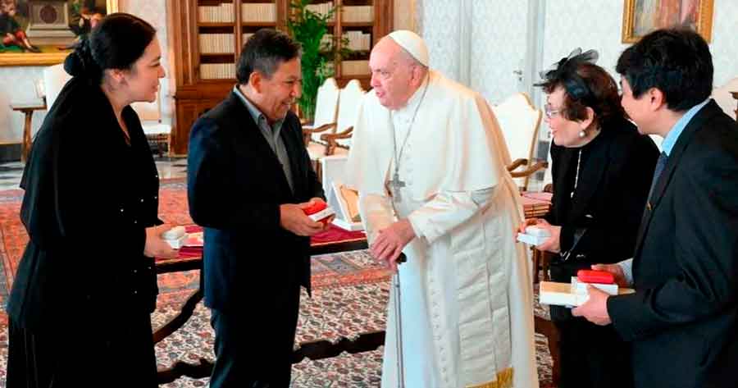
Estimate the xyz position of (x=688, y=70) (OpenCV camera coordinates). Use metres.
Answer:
(0.68, -0.26, 1.65)

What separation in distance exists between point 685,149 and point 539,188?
657 centimetres

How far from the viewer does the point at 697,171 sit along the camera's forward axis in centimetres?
160

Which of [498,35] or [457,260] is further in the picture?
[498,35]

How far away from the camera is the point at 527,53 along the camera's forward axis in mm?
9055

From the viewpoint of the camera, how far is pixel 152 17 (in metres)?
10.2

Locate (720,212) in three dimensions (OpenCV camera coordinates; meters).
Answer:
(0.71, 0.04, 1.56)

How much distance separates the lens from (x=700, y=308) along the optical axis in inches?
63.7

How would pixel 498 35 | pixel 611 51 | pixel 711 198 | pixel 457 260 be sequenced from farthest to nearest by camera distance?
pixel 498 35, pixel 611 51, pixel 457 260, pixel 711 198

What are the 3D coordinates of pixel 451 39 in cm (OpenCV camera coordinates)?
(113, -211, 1061)

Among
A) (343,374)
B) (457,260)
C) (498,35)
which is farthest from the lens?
(498,35)

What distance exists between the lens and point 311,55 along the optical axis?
9.68m

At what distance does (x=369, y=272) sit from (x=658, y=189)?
3.78 meters

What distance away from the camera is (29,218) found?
210 centimetres

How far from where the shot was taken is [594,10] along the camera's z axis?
26.0 feet

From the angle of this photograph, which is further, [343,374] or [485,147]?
[343,374]

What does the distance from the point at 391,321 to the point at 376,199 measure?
0.49 m

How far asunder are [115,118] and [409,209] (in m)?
1.09

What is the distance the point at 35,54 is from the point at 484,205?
8672 mm

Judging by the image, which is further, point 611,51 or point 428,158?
point 611,51

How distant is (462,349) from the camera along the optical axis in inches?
110

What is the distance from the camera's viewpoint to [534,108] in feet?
18.7

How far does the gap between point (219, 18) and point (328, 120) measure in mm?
2934
